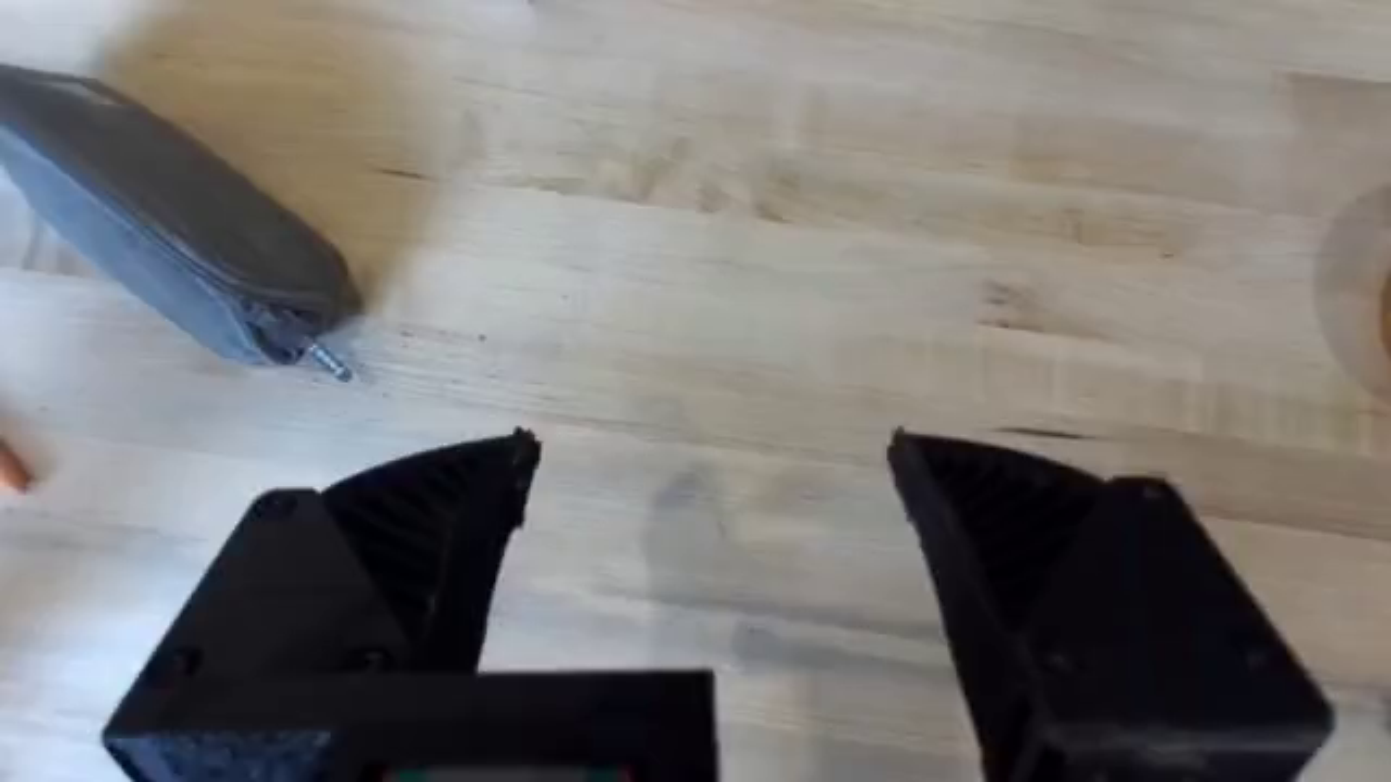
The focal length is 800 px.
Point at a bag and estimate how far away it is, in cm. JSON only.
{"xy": [177, 218], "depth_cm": 38.8}
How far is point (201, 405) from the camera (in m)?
0.460
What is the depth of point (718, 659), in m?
0.432
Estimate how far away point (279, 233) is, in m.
0.428
